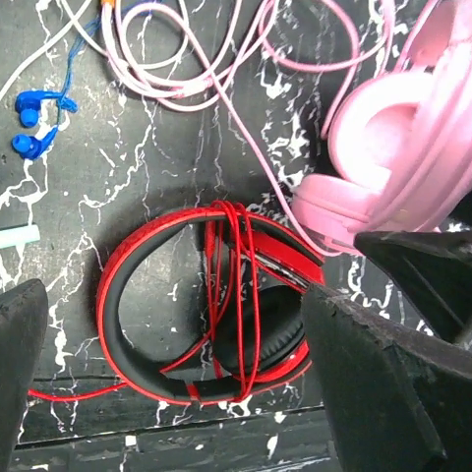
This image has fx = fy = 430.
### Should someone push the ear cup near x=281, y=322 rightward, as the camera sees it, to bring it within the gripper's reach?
no

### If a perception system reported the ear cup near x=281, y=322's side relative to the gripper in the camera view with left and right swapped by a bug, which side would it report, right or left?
left

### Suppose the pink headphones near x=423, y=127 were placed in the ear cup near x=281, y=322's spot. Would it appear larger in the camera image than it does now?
no

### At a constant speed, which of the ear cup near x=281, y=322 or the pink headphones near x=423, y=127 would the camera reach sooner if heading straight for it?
the pink headphones

